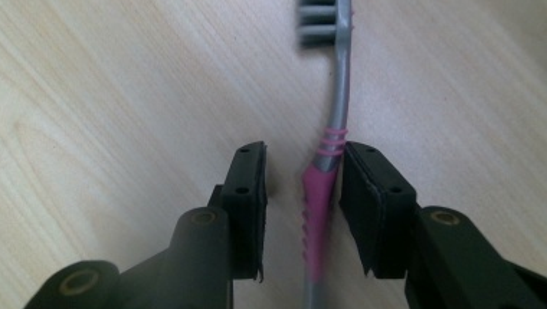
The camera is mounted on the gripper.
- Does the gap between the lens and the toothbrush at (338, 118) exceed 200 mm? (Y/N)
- N
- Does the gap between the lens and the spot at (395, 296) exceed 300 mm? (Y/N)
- N
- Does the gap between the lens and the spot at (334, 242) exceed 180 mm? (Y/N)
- N
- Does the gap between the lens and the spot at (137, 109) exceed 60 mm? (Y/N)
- Y
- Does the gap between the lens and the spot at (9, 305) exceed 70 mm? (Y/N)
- Y
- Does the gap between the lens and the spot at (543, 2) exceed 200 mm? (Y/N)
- N
